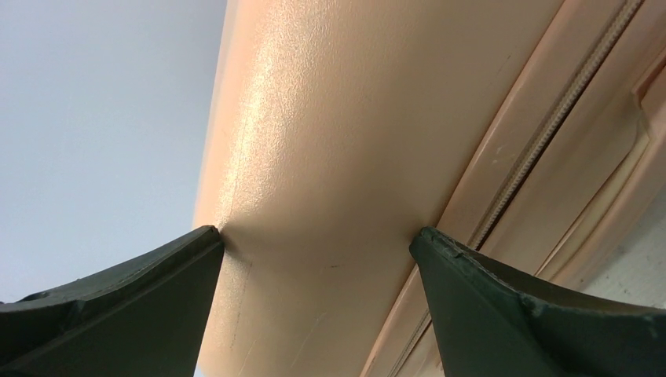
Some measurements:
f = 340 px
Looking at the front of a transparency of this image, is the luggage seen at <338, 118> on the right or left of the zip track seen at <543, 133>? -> Left.
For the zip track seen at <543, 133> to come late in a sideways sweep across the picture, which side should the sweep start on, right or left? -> Left.
